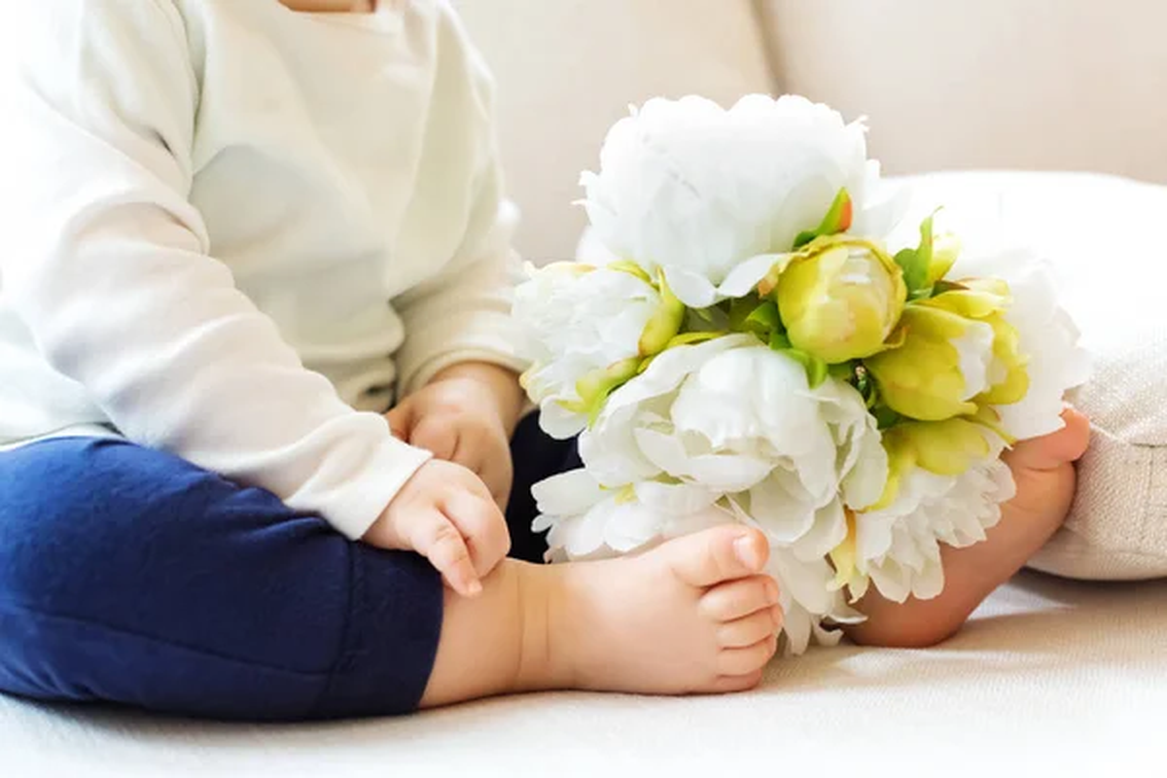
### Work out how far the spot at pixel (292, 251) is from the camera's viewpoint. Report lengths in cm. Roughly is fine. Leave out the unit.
125

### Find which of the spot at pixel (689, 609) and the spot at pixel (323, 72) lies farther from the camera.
spot at pixel (323, 72)

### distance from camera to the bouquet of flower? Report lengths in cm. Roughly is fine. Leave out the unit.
102

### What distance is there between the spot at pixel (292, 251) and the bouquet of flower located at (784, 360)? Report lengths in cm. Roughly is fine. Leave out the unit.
35

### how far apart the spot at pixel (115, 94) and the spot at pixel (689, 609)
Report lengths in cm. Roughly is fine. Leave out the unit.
40

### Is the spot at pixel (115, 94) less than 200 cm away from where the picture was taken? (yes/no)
yes

